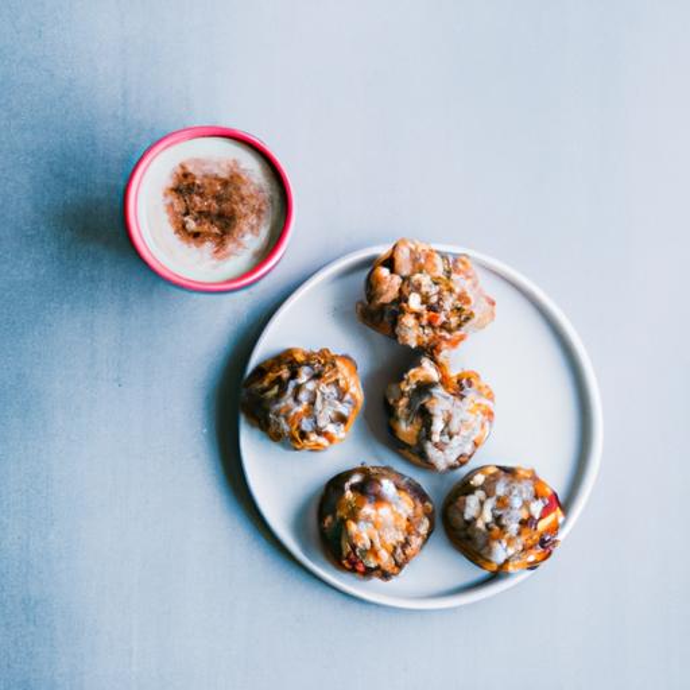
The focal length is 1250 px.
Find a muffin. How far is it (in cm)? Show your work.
Pixel: (425, 298)
Edge pixels: (365, 283), (493, 314)
Span in the image = sqrt((493 - 365)^2 + (314 - 283)^2) = 132 px
Actual span ≈ 7.2 cm
Depth = focal length * actual span / span in the image = 1250 * 7.2 / 132 = 68.2 cm
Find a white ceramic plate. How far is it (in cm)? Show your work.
Pixel: (518, 434)
Edge pixels: (248, 483), (590, 367)
Span in the image = sqrt((590 - 248)^2 + (483 - 367)^2) = 361 px
Actual span ≈ 20.9 cm
Depth = focal length * actual span / span in the image = 1250 * 20.9 / 361 = 72.4 cm
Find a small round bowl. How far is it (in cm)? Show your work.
Pixel: (140, 236)
Edge pixels: (136, 163), (279, 260)
Span in the image = sqrt((279 - 136)^2 + (260 - 163)^2) = 173 px
Actual span ≈ 9.0 cm
Depth = focal length * actual span / span in the image = 1250 * 9.0 / 173 = 65.0 cm
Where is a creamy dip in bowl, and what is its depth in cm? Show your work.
Pixel: (209, 209)
Edge pixels: (135, 166), (283, 252)
Span in the image = sqrt((283 - 135)^2 + (252 - 166)^2) = 171 px
Actual span ≈ 9.1 cm
Depth = focal length * actual span / span in the image = 1250 * 9.1 / 171 = 66.5 cm
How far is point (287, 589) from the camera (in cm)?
72.7
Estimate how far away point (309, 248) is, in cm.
72.9
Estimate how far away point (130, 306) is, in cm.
72.4
